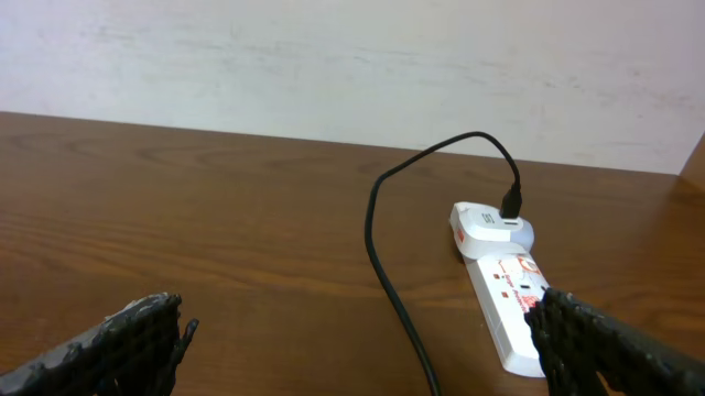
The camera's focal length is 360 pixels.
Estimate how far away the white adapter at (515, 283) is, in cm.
33.9
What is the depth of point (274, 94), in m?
0.570
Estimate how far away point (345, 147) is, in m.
0.592
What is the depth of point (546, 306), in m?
0.092
